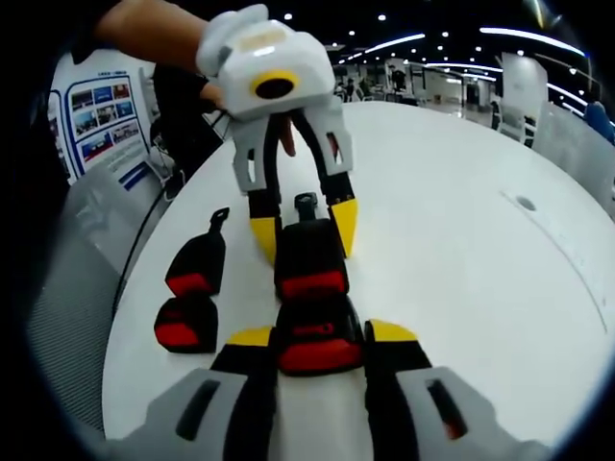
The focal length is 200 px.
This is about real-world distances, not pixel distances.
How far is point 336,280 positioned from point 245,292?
0.083 meters

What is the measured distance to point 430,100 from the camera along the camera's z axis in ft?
13.437

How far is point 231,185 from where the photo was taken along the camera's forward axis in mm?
350

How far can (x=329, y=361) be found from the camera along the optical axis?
0.303 feet

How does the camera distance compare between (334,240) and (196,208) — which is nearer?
(334,240)

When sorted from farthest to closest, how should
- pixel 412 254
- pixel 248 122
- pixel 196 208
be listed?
pixel 196 208 > pixel 412 254 > pixel 248 122

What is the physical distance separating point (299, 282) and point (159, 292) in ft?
0.571

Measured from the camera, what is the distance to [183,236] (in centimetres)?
24.9

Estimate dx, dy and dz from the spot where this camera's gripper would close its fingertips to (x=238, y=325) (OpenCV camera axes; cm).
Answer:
(-6.3, 0.8, 1.2)

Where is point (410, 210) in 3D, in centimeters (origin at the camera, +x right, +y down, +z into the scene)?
(10.8, -2.7, 20.9)

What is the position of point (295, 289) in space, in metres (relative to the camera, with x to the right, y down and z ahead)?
(-0.013, 0.036, 0.129)

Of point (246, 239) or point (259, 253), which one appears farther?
point (246, 239)

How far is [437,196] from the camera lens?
0.222 m

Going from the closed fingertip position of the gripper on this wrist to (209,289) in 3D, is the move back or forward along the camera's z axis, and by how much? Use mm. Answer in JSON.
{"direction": "forward", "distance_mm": 28}

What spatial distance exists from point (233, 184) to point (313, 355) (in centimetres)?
33.8

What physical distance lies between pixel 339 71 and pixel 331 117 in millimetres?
6676

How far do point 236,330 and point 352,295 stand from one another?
0.303 ft

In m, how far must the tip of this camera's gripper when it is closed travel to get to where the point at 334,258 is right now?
0.047

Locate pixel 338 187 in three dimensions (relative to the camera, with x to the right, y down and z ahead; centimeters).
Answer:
(1.8, -3.6, 15.0)

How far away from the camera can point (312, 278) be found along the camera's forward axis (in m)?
0.128

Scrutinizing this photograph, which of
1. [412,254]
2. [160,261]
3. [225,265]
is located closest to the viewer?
[412,254]

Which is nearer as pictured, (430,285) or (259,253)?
(430,285)

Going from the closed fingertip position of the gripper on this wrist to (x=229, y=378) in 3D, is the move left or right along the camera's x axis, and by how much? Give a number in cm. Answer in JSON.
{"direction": "left", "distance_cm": 3.4}

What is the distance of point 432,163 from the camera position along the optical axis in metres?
0.298

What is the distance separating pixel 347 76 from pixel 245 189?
6.592m

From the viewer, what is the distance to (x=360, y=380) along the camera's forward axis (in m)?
0.096

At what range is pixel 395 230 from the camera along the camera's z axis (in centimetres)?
18.9
